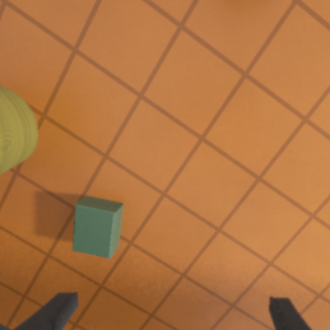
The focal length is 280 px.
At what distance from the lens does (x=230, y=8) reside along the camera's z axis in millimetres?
192

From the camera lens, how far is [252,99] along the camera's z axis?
0.659 ft

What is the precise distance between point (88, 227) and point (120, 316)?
4.16 inches

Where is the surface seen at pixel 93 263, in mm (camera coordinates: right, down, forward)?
(-62, 88, 254)

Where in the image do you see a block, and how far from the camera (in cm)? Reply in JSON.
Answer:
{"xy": [97, 225], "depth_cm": 21.9}

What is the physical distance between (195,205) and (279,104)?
100 mm

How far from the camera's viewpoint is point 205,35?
0.651ft

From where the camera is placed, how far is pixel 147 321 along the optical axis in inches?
10.20

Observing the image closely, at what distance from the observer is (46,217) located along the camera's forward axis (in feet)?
0.825

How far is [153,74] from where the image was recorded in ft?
0.690

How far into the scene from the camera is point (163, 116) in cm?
21.5

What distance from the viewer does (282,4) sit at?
18.6 cm

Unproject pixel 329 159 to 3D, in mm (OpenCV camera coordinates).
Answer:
(124, -4, 199)
